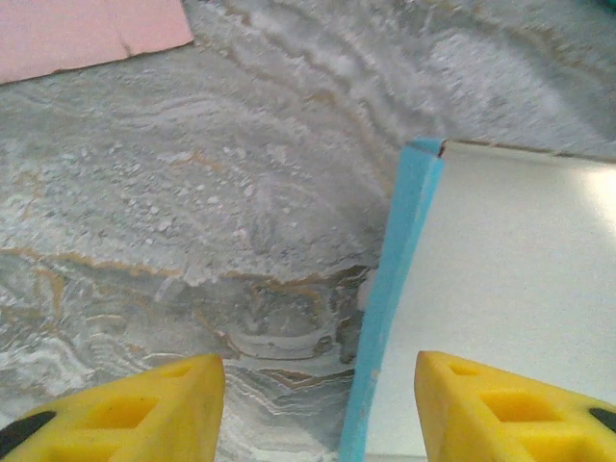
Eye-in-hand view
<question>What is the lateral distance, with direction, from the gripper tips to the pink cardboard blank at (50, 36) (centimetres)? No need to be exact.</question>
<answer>11 left</answer>
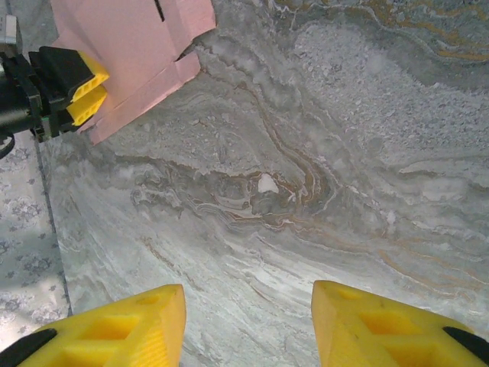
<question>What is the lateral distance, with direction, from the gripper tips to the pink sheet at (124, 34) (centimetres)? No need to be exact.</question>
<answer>14 left</answer>
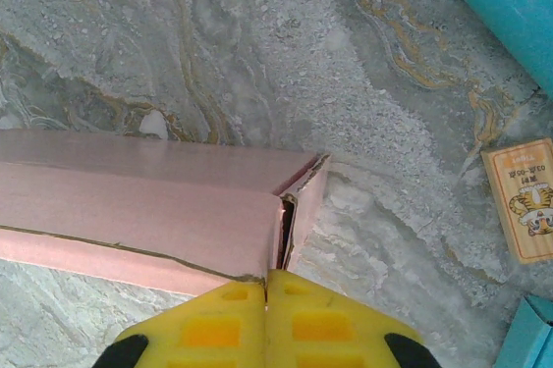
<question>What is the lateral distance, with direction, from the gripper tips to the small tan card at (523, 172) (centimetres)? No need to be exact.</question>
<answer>13 right</answer>
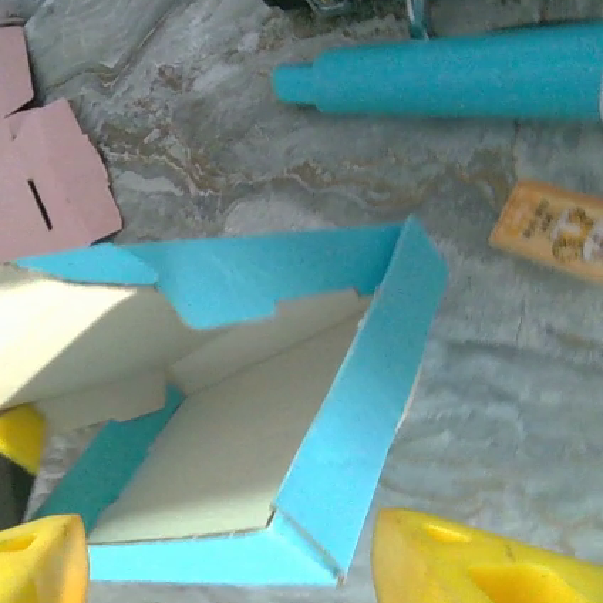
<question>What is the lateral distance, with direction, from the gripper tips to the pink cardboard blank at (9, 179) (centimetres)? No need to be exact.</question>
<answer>18 left</answer>
